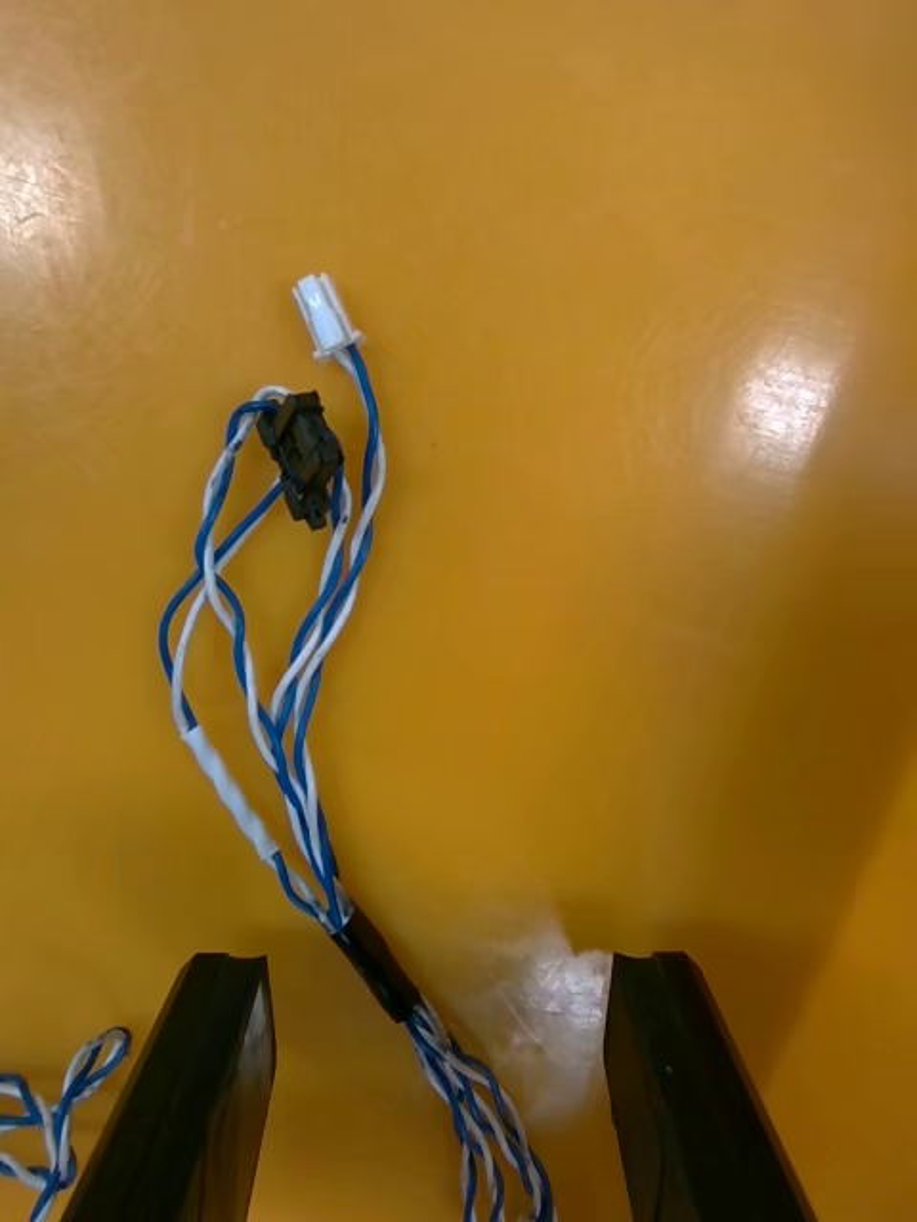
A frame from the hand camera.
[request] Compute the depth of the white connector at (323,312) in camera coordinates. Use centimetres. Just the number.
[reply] 8.3
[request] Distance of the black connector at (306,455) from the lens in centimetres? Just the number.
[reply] 8.3
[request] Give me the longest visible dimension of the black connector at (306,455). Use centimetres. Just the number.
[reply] 1.3
